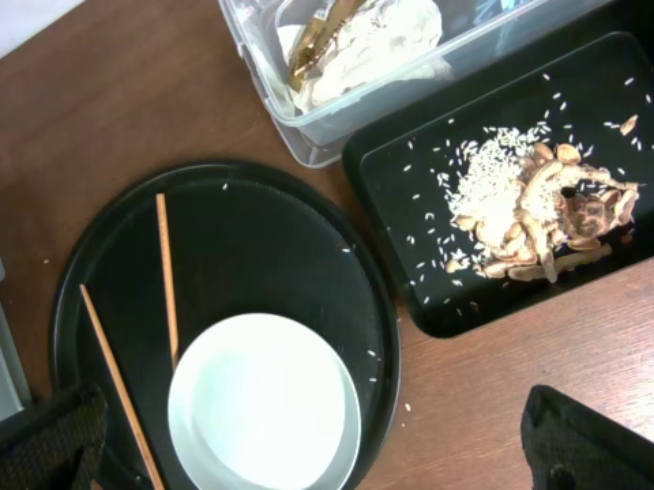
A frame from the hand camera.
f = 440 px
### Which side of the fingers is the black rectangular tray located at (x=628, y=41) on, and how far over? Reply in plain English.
Just about 263 mm to the right.

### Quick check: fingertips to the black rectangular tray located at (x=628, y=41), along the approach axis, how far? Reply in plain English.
332 mm forward.

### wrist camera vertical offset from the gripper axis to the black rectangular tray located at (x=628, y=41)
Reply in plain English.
You need 73 mm up.

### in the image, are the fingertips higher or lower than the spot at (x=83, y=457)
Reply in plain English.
The fingertips are higher in the image.

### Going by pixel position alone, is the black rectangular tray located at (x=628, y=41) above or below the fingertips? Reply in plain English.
The black rectangular tray located at (x=628, y=41) appears above the fingertips in the photo.

